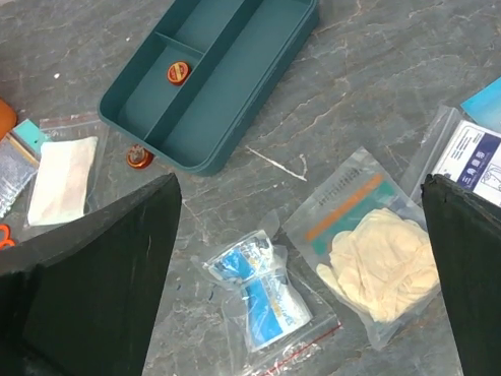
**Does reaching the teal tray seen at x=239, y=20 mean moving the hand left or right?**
Left for the teal tray seen at x=239, y=20.

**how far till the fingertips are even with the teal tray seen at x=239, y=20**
Looks like 29.5 centimetres.

